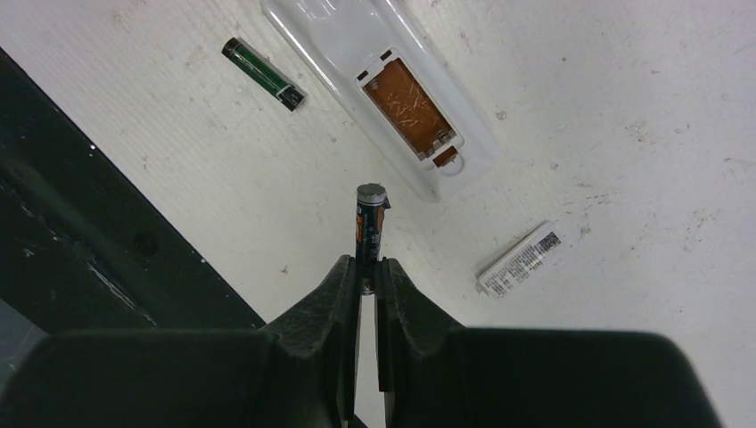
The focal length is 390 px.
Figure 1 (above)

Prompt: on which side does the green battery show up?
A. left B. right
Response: A

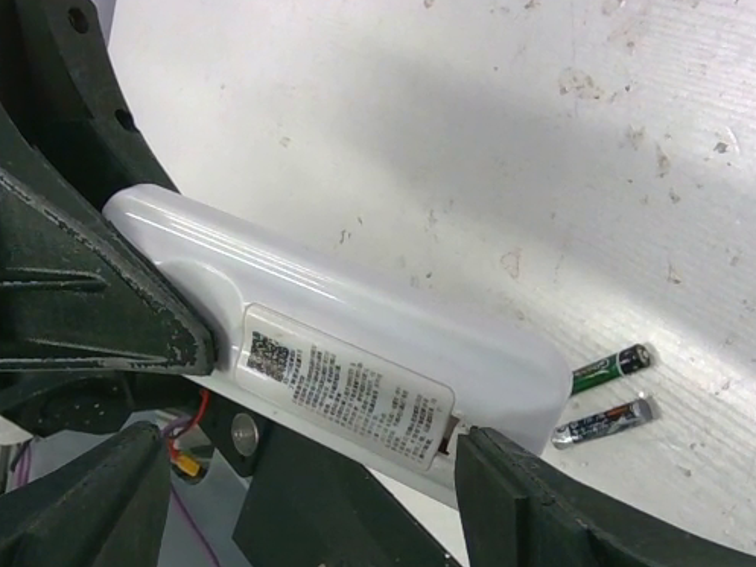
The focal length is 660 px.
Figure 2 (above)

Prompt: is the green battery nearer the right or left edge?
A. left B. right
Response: B

